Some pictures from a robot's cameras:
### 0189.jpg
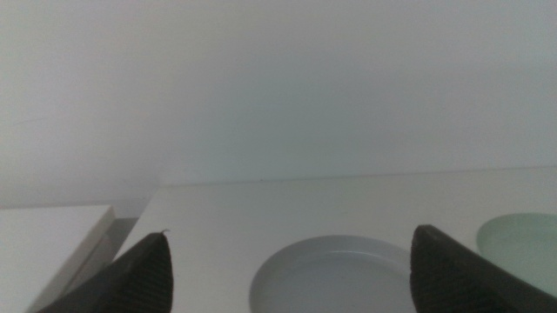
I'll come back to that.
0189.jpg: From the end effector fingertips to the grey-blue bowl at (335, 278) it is 323mm.
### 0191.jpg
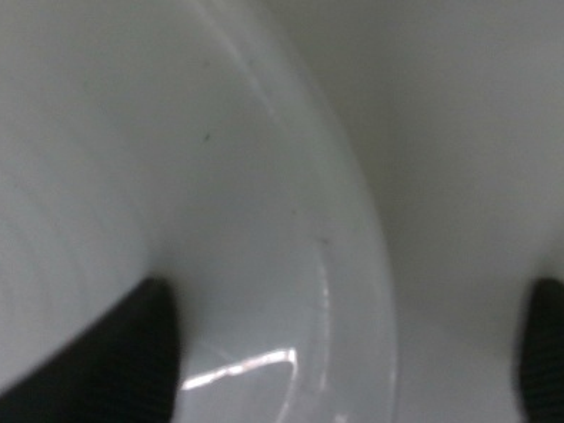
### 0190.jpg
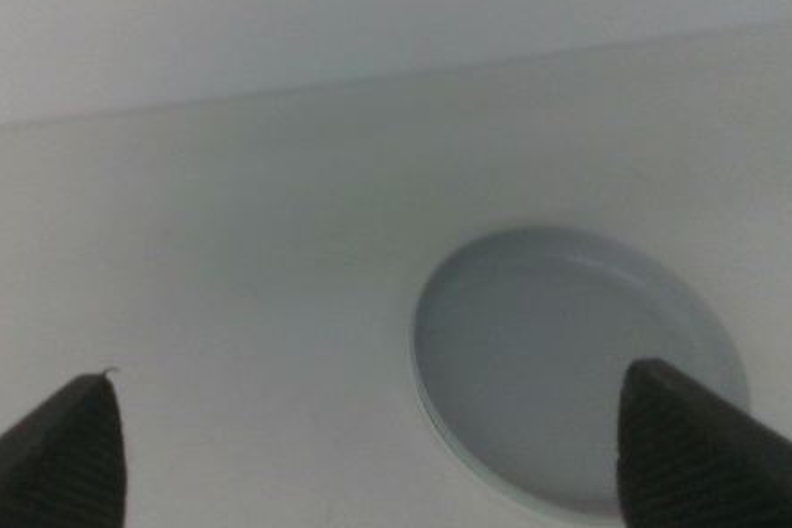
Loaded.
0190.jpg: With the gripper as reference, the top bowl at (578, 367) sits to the right.
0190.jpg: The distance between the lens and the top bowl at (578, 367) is 482mm.
